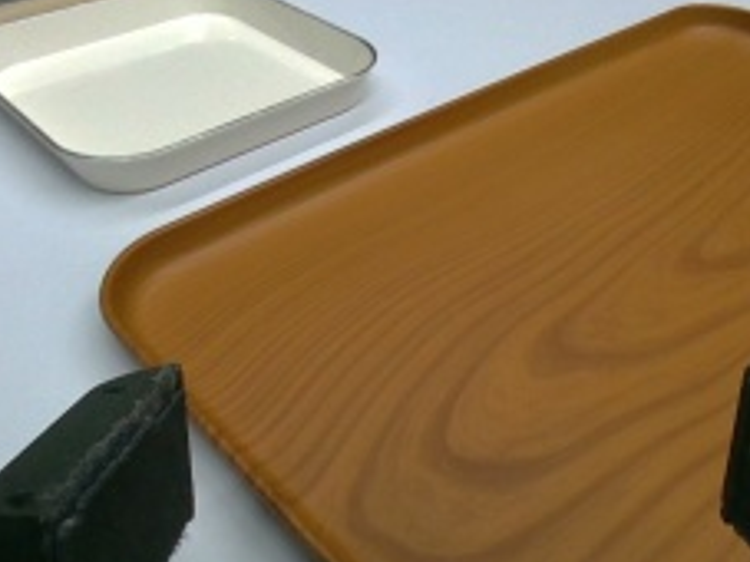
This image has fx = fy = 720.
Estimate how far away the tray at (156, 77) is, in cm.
33.4
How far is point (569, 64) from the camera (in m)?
0.35
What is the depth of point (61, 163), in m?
0.30
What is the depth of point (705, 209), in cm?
28.2
